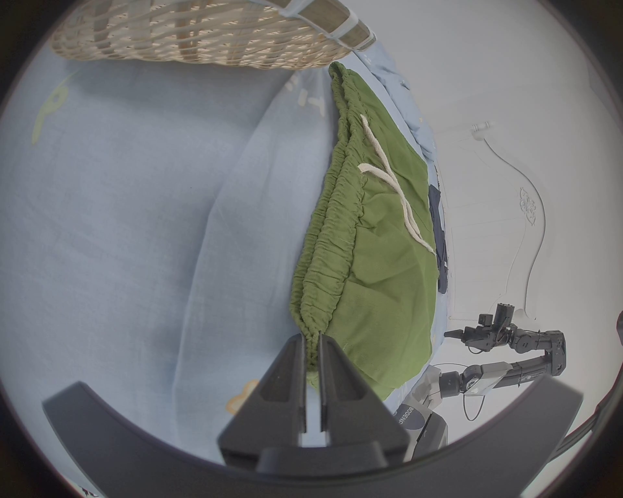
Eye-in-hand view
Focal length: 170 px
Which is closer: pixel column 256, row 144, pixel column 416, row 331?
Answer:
pixel column 256, row 144
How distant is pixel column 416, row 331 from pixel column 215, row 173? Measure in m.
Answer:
0.195 m
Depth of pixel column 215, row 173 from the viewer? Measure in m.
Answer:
0.076 m
